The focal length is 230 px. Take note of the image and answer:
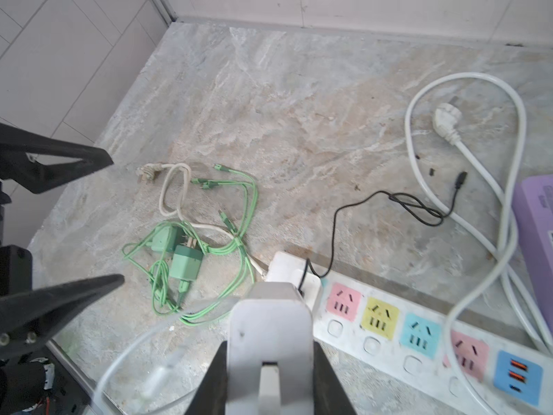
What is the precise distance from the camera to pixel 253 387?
2.83 inches

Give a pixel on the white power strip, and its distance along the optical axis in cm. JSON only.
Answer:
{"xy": [391, 353], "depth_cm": 25.0}

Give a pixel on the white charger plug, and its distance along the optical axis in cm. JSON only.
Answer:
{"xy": [310, 285], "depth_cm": 24.2}

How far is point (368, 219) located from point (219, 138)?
1.011 feet

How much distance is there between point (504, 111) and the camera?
0.345 meters

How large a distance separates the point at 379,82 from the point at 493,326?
14.33 inches

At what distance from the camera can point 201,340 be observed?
1.096 feet

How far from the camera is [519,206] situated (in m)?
0.280

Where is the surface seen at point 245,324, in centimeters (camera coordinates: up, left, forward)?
(-3.6, 1.0, 7.5)

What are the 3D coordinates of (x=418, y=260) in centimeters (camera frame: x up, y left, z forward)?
(-6.6, -18.4, 30.3)

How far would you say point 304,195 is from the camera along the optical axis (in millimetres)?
375

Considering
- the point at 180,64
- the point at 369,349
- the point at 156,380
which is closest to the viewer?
the point at 369,349

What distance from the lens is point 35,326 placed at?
0.145 m

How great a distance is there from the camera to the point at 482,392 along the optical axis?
0.221 meters

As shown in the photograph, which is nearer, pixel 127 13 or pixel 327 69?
pixel 327 69

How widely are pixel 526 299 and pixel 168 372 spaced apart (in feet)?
1.518

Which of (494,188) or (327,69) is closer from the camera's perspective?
(494,188)

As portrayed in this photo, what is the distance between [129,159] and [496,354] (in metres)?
0.650

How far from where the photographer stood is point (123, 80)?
635 millimetres
